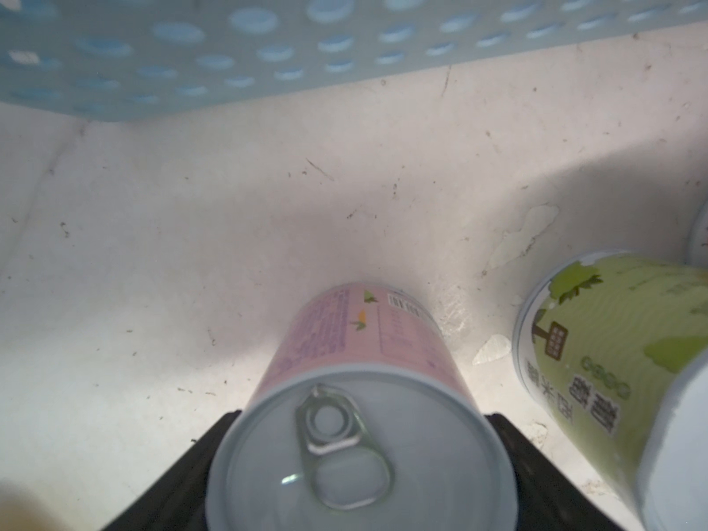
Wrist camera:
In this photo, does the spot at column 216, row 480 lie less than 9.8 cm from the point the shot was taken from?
yep
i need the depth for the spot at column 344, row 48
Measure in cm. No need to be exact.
8 cm
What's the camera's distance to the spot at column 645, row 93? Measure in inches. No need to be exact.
4 in
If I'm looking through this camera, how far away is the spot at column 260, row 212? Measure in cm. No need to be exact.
12 cm
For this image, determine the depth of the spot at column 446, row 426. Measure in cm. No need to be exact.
7 cm
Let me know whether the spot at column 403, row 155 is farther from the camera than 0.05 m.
yep
